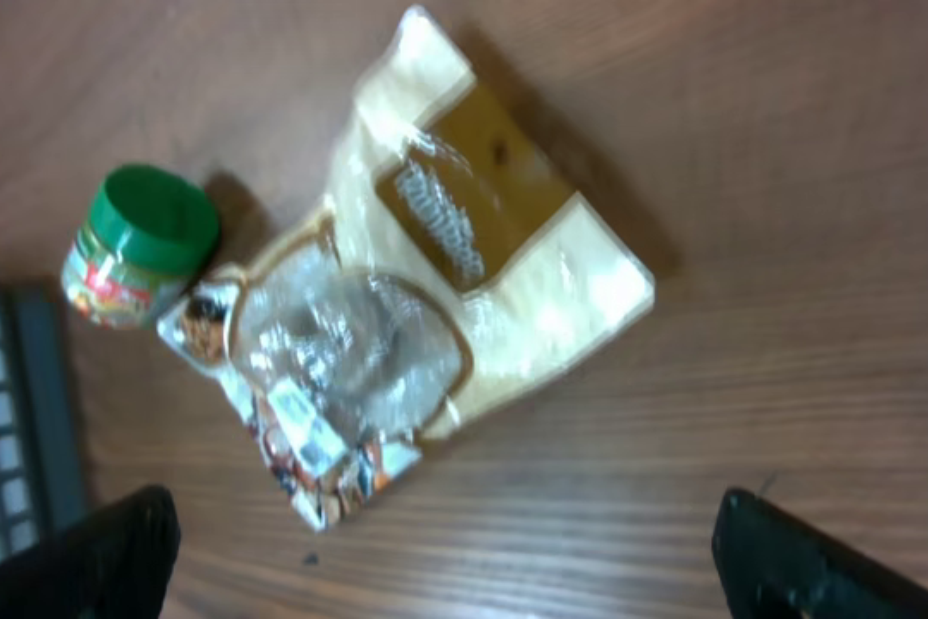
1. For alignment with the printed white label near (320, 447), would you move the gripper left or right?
Left
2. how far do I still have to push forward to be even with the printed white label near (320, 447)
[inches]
6.1 in
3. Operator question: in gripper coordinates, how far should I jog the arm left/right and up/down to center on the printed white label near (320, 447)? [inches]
Left by 2.5 in and down by 4.3 in
